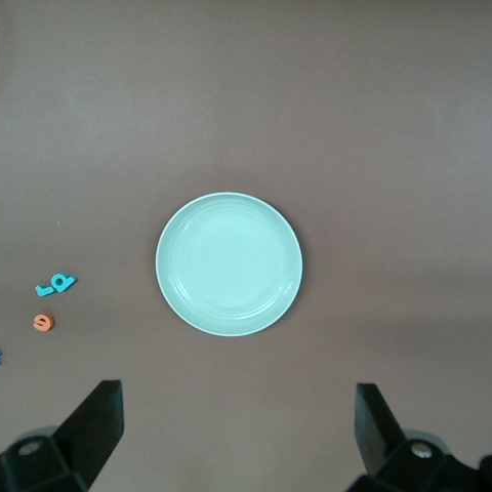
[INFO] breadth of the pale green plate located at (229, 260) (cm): 19.7
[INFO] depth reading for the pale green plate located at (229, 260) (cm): 55.2
